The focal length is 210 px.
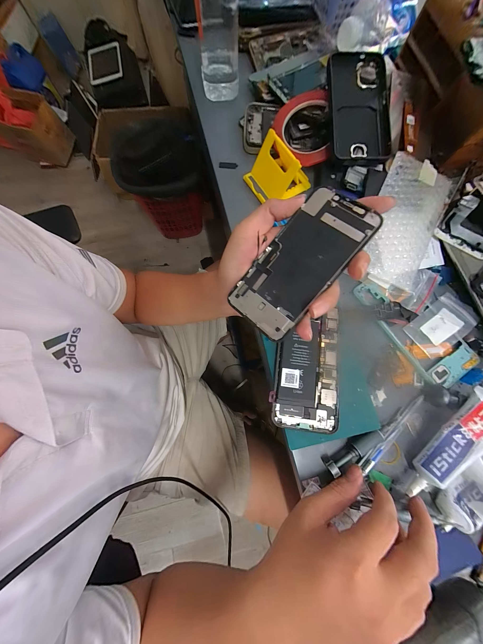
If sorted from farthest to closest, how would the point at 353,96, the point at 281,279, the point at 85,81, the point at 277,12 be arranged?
1. the point at 85,81
2. the point at 277,12
3. the point at 353,96
4. the point at 281,279

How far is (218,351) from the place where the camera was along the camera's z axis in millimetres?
997

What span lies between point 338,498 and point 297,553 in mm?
62

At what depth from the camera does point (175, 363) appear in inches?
17.78

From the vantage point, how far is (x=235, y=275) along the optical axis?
211mm

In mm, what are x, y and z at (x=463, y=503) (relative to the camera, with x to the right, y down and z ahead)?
(240, 196, 224)

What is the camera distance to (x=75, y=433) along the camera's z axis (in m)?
0.218

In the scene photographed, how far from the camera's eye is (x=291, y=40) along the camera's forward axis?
0.353 meters

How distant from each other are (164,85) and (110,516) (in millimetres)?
2301

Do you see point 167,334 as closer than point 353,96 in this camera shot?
No

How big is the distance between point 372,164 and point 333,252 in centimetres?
20.0

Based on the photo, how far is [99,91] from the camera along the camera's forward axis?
110.0 centimetres

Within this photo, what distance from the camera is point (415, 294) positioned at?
0.902 feet

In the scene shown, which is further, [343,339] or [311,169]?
[311,169]

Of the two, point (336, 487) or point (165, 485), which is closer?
point (336, 487)

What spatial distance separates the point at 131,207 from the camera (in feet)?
3.739

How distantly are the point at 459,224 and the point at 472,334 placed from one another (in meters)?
0.146

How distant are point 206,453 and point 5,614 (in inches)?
12.37

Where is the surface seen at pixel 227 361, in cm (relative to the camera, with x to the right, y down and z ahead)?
(-6.9, 18.8, 98.7)

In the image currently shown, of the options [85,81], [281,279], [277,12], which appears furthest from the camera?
[85,81]

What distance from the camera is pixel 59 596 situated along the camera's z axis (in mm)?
185

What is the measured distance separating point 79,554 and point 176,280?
1.065 ft

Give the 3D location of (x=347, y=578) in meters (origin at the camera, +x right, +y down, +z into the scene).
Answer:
(0.079, 0.192, 0.155)
